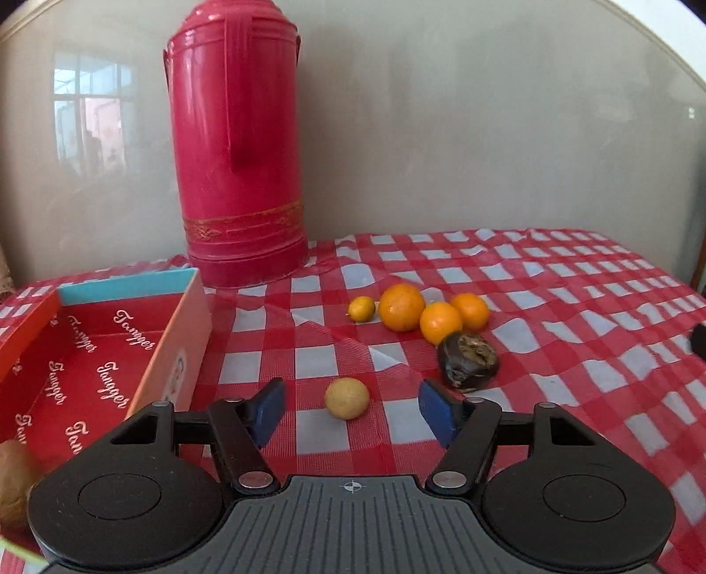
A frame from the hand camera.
Q1. To hold on to the red flask with a single half-width crop, which side should I cut away, left or right?
A1. right

Q2. Starting at the red flask and applying the offset to the orange at pixel (400, 307) twice, on which side of the orange at pixel (400, 307) do you land, left or right?
A2. right

Q3. The dark fruit at pixel (469, 361) sits toward which compass direction, east or west, if this photo was taken with the camera level and looking north?
A3. east

Q4. If the dark fruit at pixel (469, 361) and the tan round fruit at pixel (347, 397) were both pushed leftward across the camera's view, which of the dark fruit at pixel (469, 361) or the tan round fruit at pixel (347, 397) would be in the lead?
A4. the tan round fruit

